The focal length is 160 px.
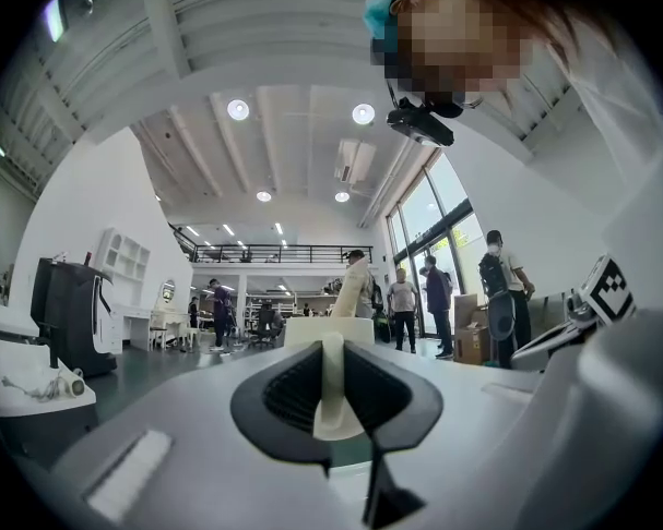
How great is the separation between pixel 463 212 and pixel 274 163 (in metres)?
6.18

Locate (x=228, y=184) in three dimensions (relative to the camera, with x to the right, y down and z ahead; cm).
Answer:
(-453.6, -353.5, 613.8)

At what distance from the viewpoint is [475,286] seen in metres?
2.65

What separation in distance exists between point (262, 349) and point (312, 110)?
6622 mm

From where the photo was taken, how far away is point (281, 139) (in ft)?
15.16

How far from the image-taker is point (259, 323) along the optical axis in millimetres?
3810

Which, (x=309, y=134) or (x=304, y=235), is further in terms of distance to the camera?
(x=304, y=235)

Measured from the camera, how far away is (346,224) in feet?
24.35

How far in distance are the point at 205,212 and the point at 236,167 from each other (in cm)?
270.5

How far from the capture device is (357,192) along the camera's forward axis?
5900mm

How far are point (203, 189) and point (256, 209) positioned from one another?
2678 mm

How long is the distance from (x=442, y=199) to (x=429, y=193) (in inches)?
21.74

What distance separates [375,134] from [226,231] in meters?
7.96

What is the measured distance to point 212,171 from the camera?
5.29m

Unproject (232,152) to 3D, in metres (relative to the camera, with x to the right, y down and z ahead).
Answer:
(-3.566, -4.042, 4.653)

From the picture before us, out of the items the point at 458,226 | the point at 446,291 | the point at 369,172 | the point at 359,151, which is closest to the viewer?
the point at 446,291

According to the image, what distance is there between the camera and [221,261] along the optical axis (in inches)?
243.90

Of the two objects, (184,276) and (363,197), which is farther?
(363,197)

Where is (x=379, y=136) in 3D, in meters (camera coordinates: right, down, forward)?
(1.510, -4.035, 4.261)

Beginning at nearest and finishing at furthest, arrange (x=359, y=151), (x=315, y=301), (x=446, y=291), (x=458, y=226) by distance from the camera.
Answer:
(x=446, y=291) < (x=458, y=226) < (x=359, y=151) < (x=315, y=301)

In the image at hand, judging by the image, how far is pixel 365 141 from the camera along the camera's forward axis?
447.9 centimetres

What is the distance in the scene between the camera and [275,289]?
7001 mm

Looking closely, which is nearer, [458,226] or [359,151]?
[458,226]
